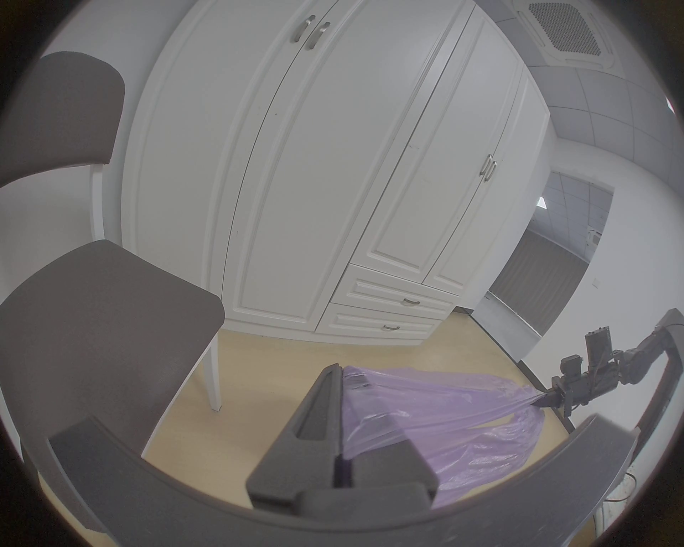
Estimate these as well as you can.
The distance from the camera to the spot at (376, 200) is 56 centimeters.
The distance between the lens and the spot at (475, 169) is 58 centimeters.
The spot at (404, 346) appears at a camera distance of 111 centimeters.
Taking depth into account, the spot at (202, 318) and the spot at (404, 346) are 115 centimeters apart.
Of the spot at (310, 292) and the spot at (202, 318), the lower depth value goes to the spot at (202, 318).
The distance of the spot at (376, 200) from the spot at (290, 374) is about 71 centimeters.
